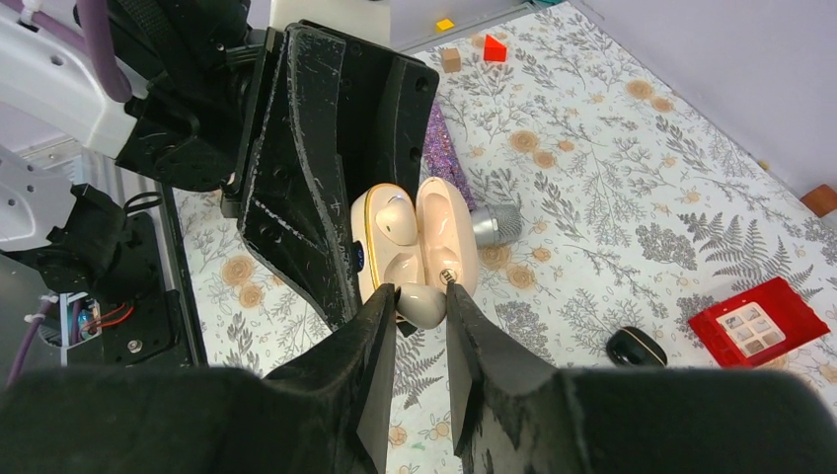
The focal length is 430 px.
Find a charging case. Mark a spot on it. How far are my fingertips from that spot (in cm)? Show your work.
Where the fingertips would meet: at (420, 294), depth ≈ 14.9 cm
Charging case: at (431, 259), depth ≈ 16.5 cm
Ahead = object depth − fingertip depth = 16.5 − 14.9 = 1.6 cm
Right of the fingertips ≈ 0.4 cm
Down from the fingertips ≈ -1.2 cm
Distance = √(ahead² + right² + down²) = √(1.6² + 0.4² + (-1.2)²) = 2.0 cm
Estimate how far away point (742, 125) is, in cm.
56.3
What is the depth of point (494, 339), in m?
0.09
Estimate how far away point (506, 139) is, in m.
0.59
